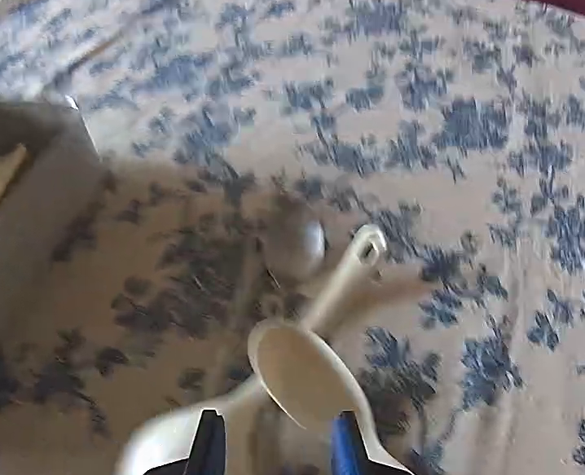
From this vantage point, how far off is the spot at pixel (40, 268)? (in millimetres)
249

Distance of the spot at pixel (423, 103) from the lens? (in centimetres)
33.5

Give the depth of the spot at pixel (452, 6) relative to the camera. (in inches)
17.8

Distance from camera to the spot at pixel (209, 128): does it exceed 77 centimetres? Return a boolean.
False

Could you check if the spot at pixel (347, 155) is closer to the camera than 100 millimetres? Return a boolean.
False

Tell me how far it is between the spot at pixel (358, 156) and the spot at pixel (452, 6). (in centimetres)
27.2

